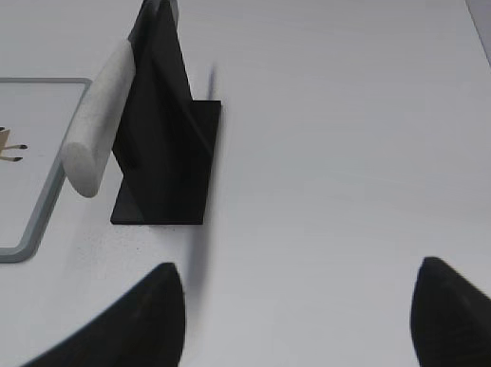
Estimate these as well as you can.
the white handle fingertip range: 8 inches.
